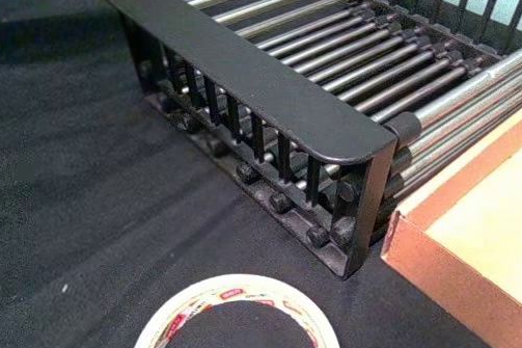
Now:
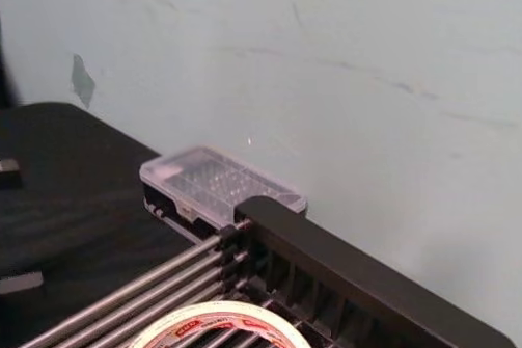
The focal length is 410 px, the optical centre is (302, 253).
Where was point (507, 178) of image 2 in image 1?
out of view
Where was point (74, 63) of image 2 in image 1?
out of view
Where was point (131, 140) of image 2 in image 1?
out of view
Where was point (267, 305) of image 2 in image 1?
[389, 19]
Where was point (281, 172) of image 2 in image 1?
out of view
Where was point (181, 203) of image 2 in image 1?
out of view
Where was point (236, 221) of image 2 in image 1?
out of view
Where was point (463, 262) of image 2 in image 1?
out of view
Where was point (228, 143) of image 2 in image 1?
out of view
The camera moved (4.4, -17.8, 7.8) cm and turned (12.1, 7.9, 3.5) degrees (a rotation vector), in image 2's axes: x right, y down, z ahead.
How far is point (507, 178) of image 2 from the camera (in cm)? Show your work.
In image 1: out of view, so can't triangulate
Estimated depth: about 27.3 cm
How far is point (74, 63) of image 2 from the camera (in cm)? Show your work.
In image 1: out of view, so can't triangulate
Estimated depth: about 60.2 cm
